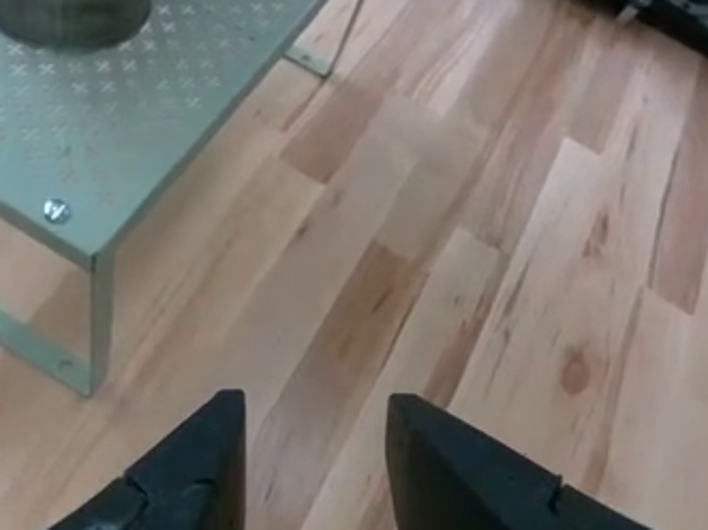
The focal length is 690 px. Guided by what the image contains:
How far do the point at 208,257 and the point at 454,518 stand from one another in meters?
0.351

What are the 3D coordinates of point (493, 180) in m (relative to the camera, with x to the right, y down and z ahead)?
(0.099, -0.060, 0.529)

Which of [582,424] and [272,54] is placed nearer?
[272,54]

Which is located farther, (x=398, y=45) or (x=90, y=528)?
(x=398, y=45)

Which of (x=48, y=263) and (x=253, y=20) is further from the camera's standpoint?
(x=48, y=263)

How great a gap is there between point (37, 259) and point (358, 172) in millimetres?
223

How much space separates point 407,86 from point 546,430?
278mm

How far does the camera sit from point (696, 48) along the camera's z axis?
717mm

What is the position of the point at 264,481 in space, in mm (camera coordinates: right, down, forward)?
(-47, 113, 352)

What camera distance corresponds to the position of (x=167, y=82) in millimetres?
291

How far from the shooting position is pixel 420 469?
87 mm

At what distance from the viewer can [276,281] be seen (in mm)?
421

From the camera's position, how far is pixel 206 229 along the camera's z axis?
0.423 metres

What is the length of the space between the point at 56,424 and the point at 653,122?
540mm

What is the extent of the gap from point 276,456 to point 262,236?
141mm

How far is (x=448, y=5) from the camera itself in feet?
2.058

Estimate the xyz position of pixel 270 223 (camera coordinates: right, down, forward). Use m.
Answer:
(-0.054, -0.026, 0.442)

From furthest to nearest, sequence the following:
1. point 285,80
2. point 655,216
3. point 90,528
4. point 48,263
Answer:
1. point 655,216
2. point 285,80
3. point 48,263
4. point 90,528

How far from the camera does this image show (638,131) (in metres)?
0.620

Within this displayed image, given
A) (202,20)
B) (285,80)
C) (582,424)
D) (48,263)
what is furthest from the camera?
(285,80)

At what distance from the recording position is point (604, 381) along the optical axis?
0.465m

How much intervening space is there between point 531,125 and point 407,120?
109 millimetres

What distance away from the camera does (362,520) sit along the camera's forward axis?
360mm
